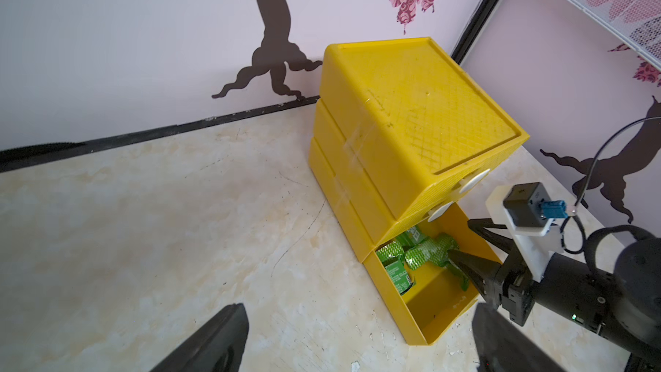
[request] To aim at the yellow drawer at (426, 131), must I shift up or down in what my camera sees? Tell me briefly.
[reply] In the picture, up.
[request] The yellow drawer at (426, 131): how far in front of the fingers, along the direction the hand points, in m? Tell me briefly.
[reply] 0.189 metres in the pointing direction.
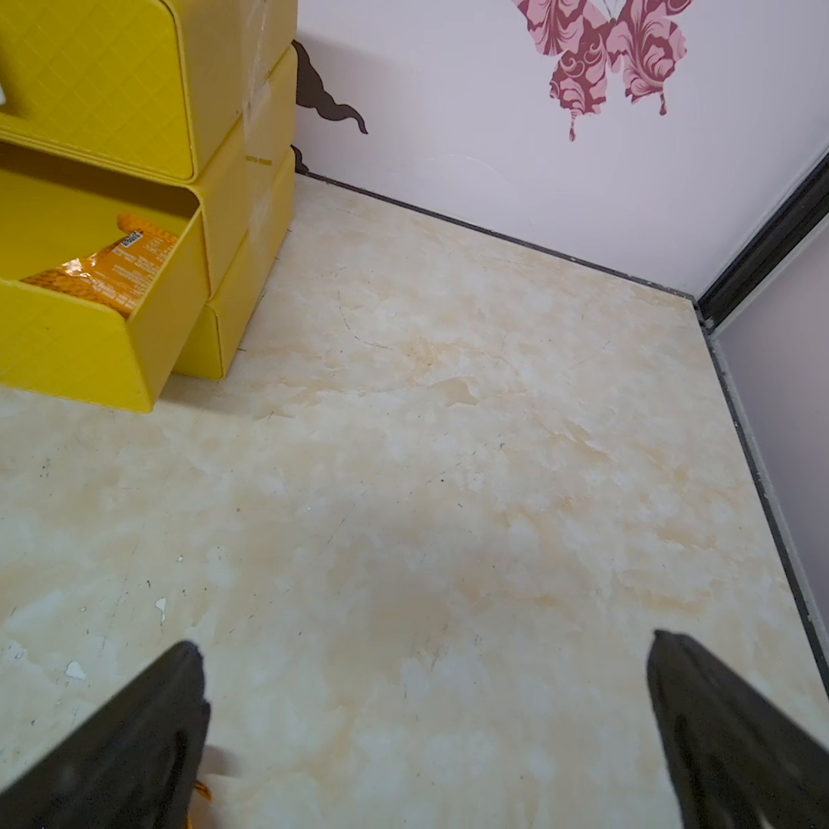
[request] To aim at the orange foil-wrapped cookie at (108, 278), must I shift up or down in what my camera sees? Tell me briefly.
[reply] In the picture, up.
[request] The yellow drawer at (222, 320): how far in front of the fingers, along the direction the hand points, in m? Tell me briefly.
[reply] 0.239 metres in the pointing direction.
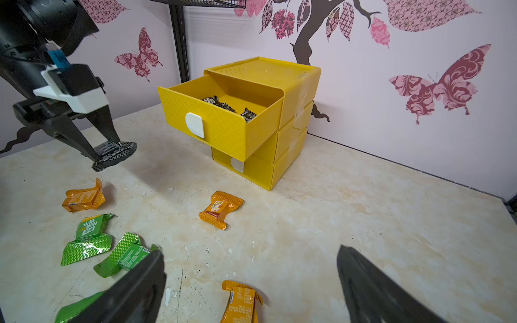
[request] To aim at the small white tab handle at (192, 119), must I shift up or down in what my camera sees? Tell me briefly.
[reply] In the picture, up.
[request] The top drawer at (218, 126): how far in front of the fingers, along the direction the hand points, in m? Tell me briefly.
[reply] 0.189 metres in the pointing direction.
